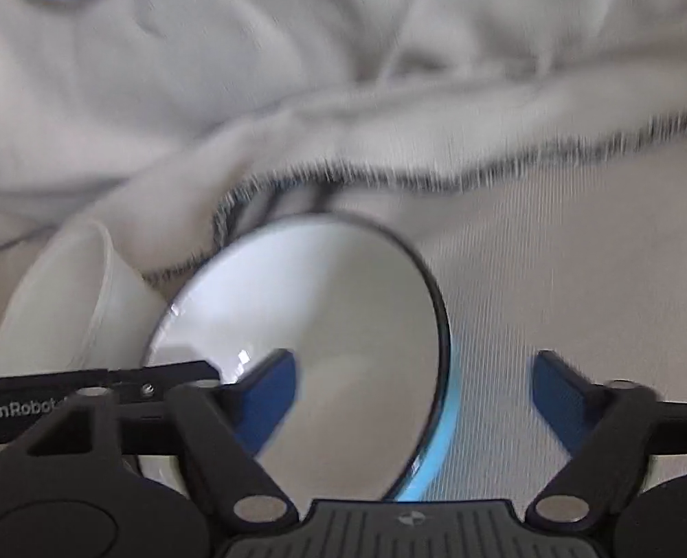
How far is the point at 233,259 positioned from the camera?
8.08 inches

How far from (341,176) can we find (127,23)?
0.671 feet

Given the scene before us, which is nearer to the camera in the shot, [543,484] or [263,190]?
[543,484]

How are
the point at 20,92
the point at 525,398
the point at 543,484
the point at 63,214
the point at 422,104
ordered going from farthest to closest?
the point at 63,214, the point at 20,92, the point at 422,104, the point at 525,398, the point at 543,484

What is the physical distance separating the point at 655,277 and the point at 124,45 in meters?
0.380

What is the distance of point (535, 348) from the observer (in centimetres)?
20.6

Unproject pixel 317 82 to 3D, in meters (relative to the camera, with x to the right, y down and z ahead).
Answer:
(-0.020, -0.137, 0.342)

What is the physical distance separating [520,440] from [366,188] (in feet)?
0.556

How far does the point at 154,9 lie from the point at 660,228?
0.346m

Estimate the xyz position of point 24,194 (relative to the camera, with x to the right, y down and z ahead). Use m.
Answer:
(-0.330, -0.077, 0.447)

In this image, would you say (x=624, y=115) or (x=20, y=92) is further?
(x=20, y=92)

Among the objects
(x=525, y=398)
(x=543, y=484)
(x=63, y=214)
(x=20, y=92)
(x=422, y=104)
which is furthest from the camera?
(x=63, y=214)

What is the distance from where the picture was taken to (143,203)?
1.302 feet

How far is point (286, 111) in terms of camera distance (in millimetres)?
362

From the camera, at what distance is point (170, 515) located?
5.8 centimetres

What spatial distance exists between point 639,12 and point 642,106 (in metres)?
0.081

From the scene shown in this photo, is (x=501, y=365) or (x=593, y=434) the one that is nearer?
(x=593, y=434)

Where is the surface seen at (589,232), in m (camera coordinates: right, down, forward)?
(0.115, -0.021, 0.220)

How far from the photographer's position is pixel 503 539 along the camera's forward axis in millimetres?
52

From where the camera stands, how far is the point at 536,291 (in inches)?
8.64

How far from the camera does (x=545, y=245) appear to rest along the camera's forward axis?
22.8 centimetres

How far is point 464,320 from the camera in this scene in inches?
9.09

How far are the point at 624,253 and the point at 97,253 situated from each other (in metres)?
0.298
